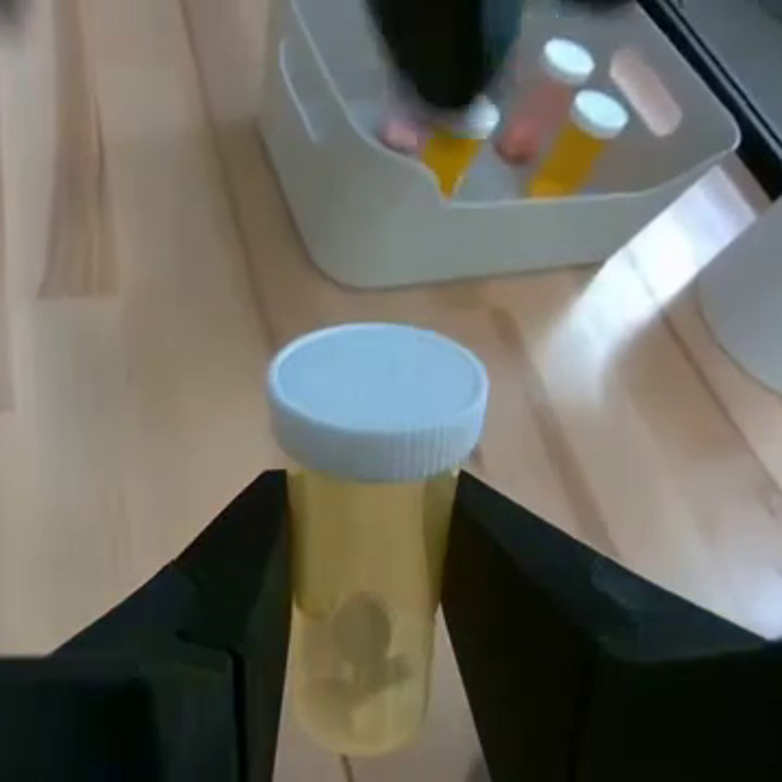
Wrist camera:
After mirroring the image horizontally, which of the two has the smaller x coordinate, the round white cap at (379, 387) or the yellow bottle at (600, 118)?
the yellow bottle
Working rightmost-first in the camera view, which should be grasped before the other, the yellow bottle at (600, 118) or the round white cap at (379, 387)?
the yellow bottle
